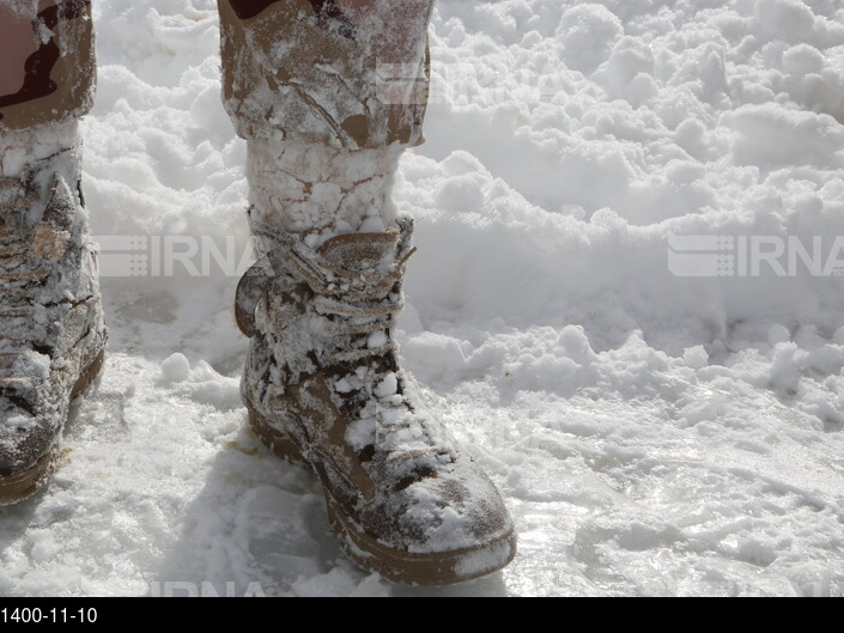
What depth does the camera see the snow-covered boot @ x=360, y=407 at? 113.6 cm
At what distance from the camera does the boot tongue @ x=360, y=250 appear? 112.7 cm
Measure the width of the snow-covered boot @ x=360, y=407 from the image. 12.2 cm
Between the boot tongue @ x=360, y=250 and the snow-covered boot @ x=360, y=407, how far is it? 12.6 cm
